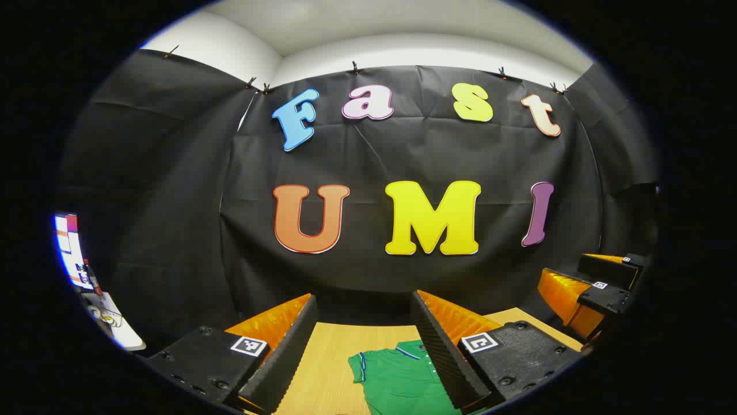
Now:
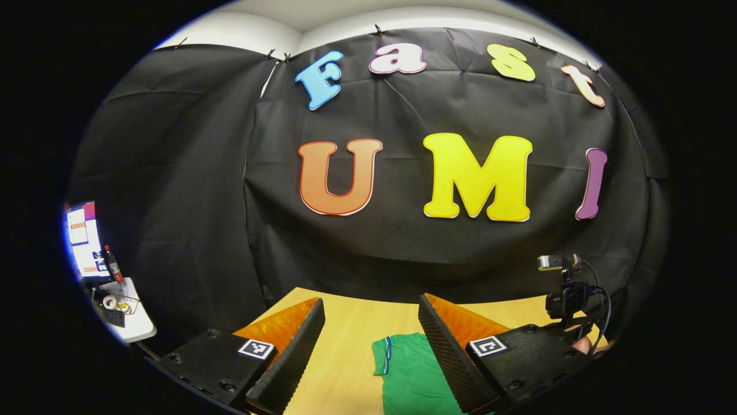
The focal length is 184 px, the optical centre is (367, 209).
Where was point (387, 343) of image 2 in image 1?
[361, 357]
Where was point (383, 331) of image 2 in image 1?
[356, 348]
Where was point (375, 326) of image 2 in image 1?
[348, 345]
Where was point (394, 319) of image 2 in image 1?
[365, 339]
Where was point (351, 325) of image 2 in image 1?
[327, 345]
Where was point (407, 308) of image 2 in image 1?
[376, 330]
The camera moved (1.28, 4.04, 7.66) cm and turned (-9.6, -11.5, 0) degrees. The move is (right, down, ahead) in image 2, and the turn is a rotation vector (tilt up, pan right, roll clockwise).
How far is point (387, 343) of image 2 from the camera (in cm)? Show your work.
Same point in image 1: (361, 357)
Lens distortion: too large to triangulate
Estimated depth ≈ 33.2 cm
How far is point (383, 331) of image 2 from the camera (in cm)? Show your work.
Same point in image 1: (356, 348)
Lens distortion: too large to triangulate
Estimated depth ≈ 37.8 cm
